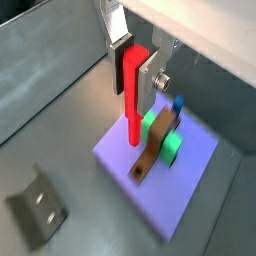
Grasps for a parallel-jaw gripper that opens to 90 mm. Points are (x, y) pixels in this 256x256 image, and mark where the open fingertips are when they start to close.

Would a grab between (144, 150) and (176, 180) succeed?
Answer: No

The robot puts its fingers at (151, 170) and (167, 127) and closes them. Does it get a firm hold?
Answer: No

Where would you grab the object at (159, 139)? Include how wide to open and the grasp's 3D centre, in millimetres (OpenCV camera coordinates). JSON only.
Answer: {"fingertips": [[147, 128], [177, 159]], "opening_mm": 84, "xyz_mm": [80, 26, 344]}

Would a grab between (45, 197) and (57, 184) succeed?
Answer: Yes

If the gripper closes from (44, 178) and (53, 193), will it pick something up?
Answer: No

